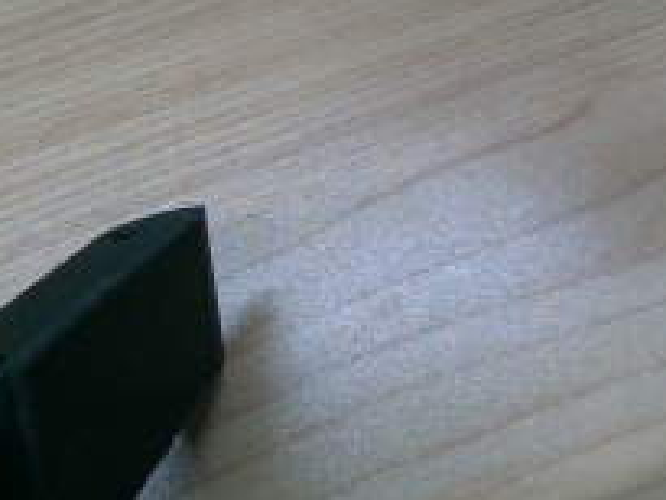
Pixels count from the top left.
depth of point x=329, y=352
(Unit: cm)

12.1 centimeters.

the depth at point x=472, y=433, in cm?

11.2 centimeters.

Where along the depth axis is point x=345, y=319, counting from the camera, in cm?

12.3 centimeters.

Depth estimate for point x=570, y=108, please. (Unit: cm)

13.2 centimeters.

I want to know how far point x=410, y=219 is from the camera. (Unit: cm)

12.8 centimeters.

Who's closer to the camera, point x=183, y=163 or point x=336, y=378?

Point x=336, y=378.

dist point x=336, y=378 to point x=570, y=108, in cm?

6.7 centimeters.

